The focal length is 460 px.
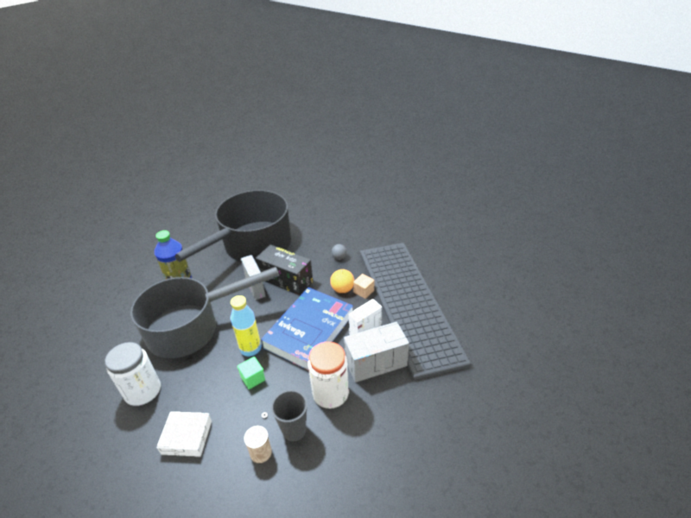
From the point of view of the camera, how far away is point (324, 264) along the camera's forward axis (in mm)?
1269

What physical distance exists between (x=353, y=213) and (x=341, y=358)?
2.197 feet

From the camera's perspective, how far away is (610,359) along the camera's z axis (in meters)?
1.000

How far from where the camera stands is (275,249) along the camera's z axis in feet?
3.953

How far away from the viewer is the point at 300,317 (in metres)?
1.081

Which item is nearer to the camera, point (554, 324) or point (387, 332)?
point (387, 332)

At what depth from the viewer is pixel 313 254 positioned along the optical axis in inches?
51.37

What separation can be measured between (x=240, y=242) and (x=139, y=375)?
0.448 metres

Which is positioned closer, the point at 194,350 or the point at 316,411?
the point at 316,411

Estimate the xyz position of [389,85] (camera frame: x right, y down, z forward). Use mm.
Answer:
(219, -854, 2269)

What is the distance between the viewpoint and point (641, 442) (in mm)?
858

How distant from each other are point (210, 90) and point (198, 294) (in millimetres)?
1535

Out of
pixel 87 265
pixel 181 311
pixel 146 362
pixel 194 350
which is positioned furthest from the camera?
pixel 87 265

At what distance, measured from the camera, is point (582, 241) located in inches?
51.53

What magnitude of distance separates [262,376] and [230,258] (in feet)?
1.438

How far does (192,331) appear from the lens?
3.329 feet

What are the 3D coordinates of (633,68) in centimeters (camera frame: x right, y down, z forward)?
(146.4, -96.8, 233.8)

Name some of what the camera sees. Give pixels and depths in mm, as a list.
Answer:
- cylinder (258, 444): 819 mm
- jar (132, 373): 889 mm
- bottle (244, 327): 978 mm
- box (288, 269): 1141 mm
